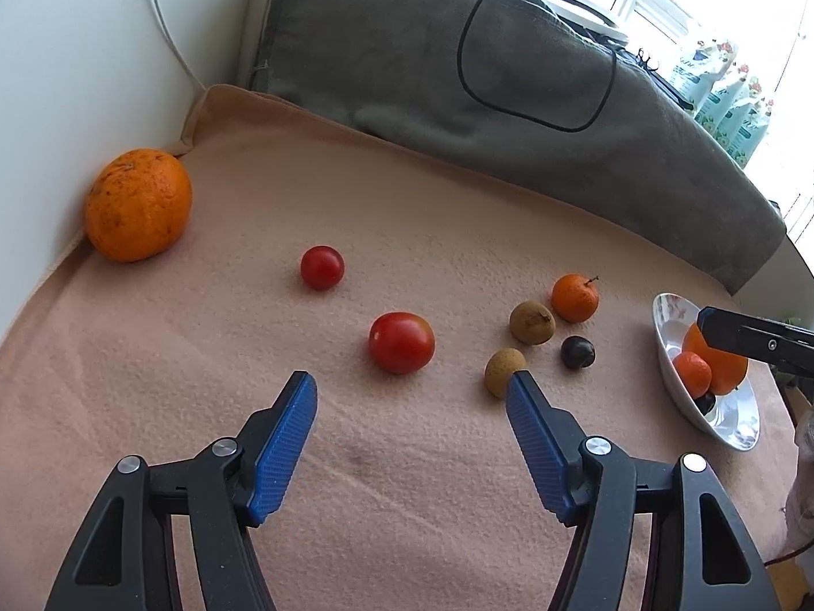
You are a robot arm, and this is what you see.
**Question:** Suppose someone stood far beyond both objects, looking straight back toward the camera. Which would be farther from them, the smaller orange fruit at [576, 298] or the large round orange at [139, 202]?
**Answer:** The large round orange

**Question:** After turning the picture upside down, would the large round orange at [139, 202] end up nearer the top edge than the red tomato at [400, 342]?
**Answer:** No

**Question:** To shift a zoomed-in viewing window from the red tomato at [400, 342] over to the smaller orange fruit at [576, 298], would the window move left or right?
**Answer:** Right

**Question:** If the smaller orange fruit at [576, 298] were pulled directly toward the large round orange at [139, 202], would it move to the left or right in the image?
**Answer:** Left

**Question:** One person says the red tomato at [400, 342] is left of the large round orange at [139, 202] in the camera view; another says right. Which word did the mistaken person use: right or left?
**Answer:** Left

